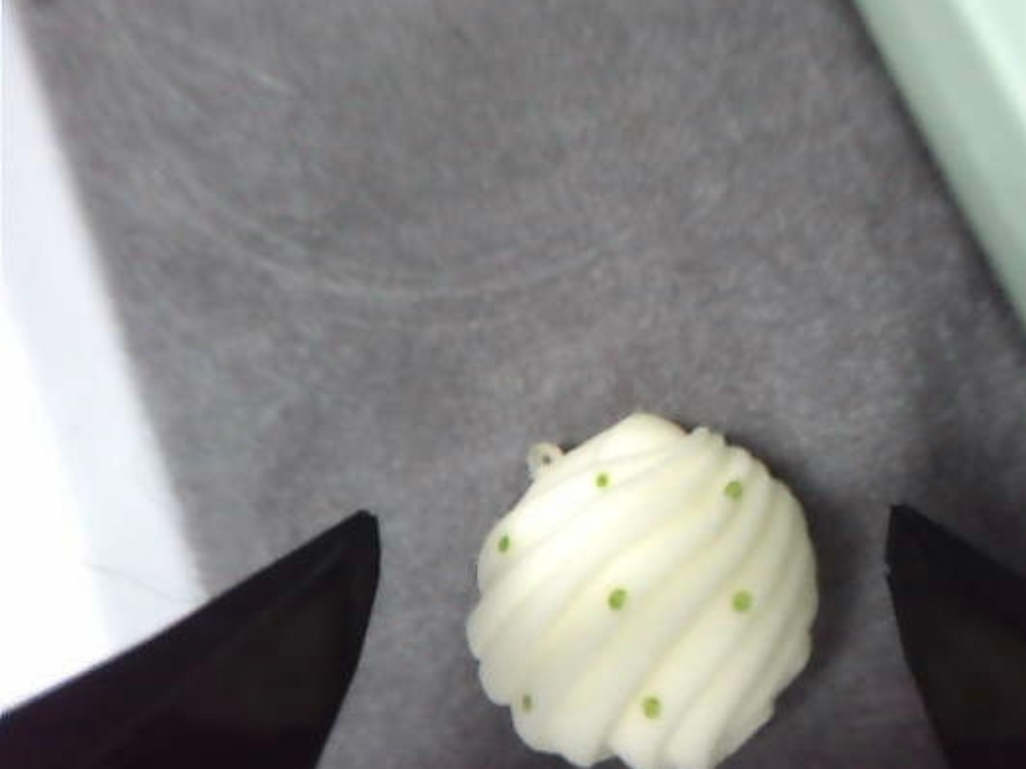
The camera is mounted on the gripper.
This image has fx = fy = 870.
The table at pixel column 447, row 180 is at a depth of 6.8 inches.
The real-world width of the ridged bun at pixel column 648, row 594 is close to 2.1 inches.
The camera sees the ridged bun at pixel column 648, row 594 at a depth of 5.0 inches.
